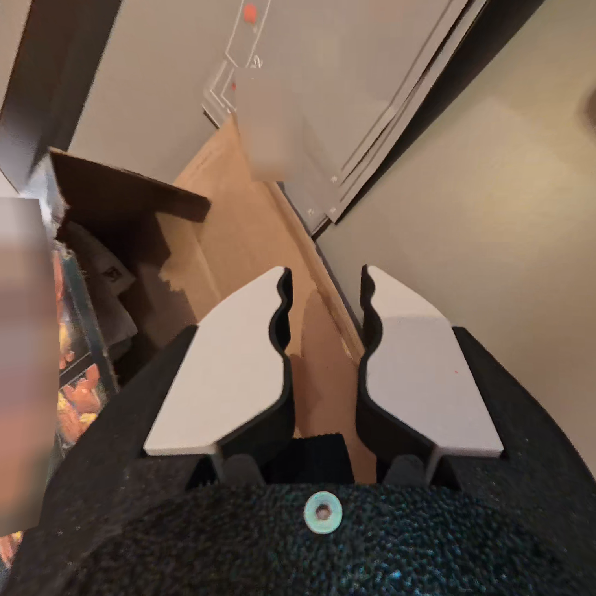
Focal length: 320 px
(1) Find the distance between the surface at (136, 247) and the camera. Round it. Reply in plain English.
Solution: About 26 cm.
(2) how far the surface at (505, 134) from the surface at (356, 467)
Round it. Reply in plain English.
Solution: Straight line: 18 cm.
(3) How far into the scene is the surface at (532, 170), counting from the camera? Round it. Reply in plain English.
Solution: Around 13 cm.
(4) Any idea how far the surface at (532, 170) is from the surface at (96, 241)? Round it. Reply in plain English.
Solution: approx 28 cm
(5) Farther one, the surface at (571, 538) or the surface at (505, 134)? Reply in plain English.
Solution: The surface at (505, 134), it's more distant.
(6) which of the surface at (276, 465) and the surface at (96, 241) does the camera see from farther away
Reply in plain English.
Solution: The surface at (96, 241) is the farther one.
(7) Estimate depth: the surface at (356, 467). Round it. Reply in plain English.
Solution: The surface at (356, 467) sits about 18 cm away.
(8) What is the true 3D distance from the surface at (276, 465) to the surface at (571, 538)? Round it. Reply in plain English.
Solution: approx 17 cm
